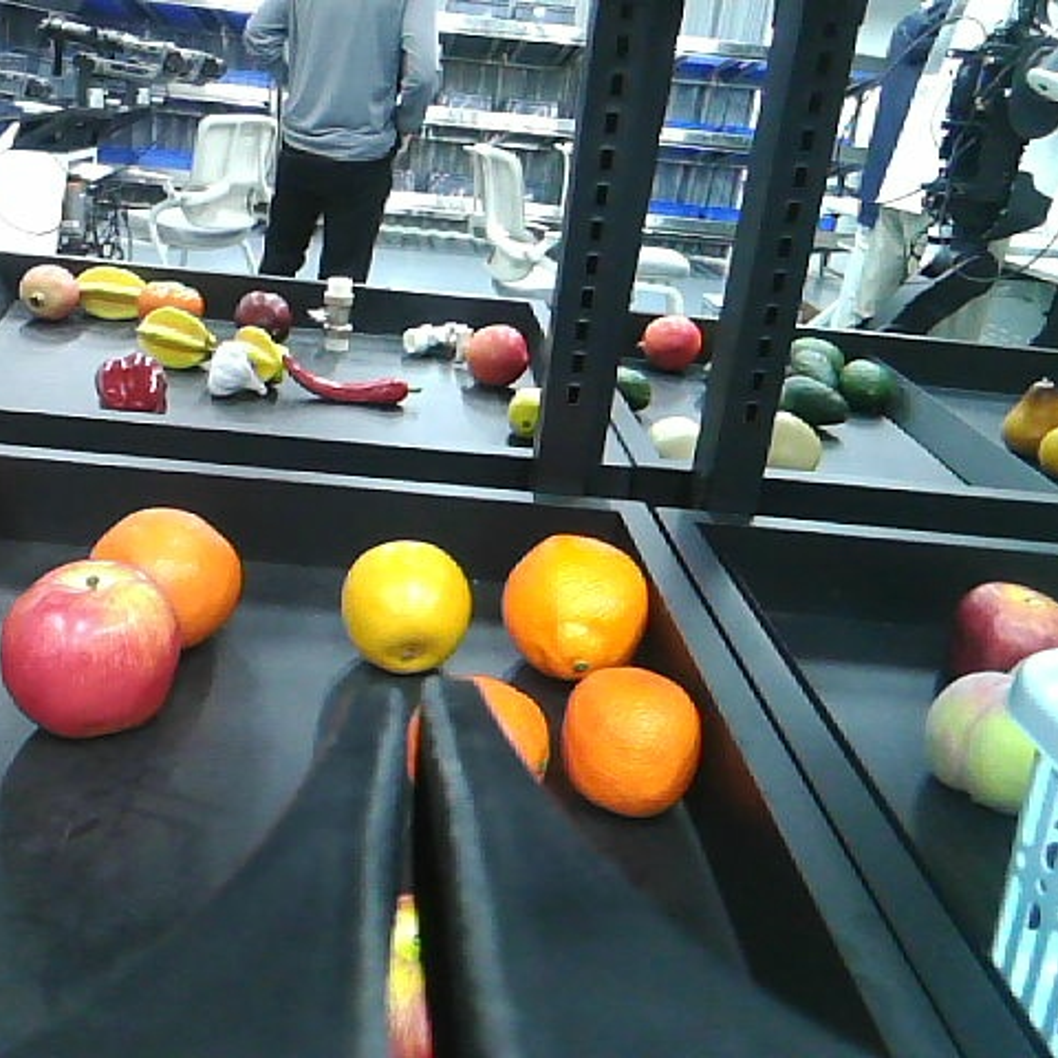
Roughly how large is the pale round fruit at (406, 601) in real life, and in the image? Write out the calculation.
True size: about 8.3 cm
Edges: (406, 541), (406, 673)
Apparent size = 673 - 541 = 132 px
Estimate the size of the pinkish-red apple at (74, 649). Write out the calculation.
True size: about 9.1 cm
Edges: (1, 649), (179, 649)
Apparent size = 179 - 1 = 178 px
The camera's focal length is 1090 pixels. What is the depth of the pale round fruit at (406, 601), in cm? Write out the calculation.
Depth = focal length * true size / apparent size = 1090 * 8.3 / 132 = 68.5 cm
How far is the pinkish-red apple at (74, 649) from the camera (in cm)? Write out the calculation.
Depth = focal length * true size / apparent size = 1090 * 9.1 / 178 = 55.7 cm
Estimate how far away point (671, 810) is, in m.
0.591
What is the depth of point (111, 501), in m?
0.828
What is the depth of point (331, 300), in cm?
146.1
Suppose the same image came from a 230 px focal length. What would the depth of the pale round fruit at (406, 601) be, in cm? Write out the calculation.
Depth = focal length * true size / apparent size = 230 * 8.3 / 132 = 14.5 cm
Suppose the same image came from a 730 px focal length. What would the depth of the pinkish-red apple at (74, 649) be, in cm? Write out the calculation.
Depth = focal length * true size / apparent size = 730 * 9.1 / 178 = 37.3 cm
